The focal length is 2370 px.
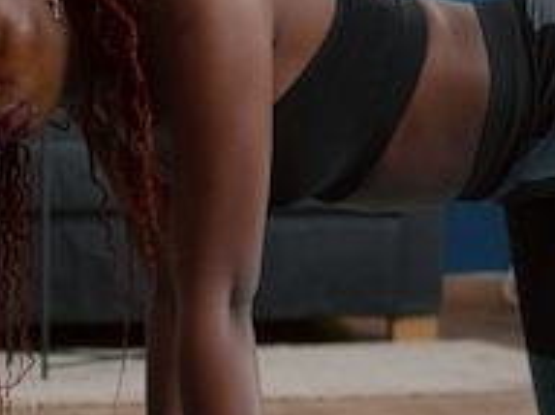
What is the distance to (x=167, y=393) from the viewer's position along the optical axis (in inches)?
93.5

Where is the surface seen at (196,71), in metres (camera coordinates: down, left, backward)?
(-0.12, 0.07, -2.07)

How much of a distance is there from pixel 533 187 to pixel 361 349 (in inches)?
109

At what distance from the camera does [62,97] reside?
84.1 inches

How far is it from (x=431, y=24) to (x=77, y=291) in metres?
3.03

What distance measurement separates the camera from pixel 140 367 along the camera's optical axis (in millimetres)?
4880

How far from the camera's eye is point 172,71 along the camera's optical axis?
2.08 meters

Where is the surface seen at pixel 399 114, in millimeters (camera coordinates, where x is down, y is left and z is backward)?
(-88, -115, -2239)

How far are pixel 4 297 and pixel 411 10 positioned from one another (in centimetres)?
47

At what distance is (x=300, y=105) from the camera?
221cm

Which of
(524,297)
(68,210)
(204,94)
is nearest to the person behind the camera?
(204,94)

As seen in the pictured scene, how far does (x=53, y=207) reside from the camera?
17.2 feet

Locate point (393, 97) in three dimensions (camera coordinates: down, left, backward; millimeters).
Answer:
(-104, -109, -2232)

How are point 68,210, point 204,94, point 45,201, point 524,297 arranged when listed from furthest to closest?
point 68,210 → point 45,201 → point 524,297 → point 204,94

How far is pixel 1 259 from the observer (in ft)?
7.48

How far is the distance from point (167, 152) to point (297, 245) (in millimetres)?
3102

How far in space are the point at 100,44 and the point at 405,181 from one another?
1.15 ft

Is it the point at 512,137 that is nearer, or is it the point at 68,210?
the point at 512,137

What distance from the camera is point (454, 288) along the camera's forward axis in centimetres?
633

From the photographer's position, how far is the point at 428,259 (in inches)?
214

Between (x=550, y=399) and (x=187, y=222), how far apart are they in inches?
22.6

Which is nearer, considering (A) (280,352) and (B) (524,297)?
(B) (524,297)
